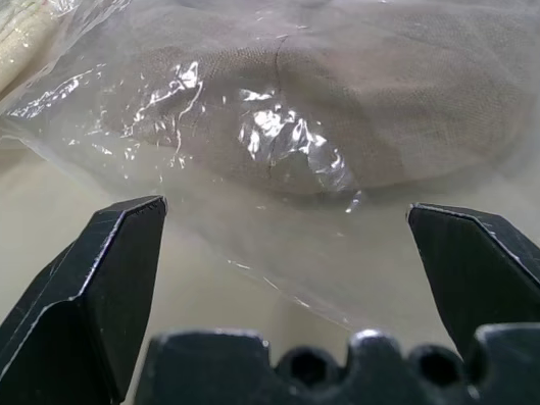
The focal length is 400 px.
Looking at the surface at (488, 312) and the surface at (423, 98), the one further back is the surface at (423, 98).
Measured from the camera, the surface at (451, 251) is 0.08 m away.
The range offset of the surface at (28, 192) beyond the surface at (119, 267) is 0.10 m.
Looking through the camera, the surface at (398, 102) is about 0.12 m away.
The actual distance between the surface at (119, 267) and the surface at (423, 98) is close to 0.10 m.
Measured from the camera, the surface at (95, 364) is 0.06 m away.
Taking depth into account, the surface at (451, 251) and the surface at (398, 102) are 0.05 m apart.
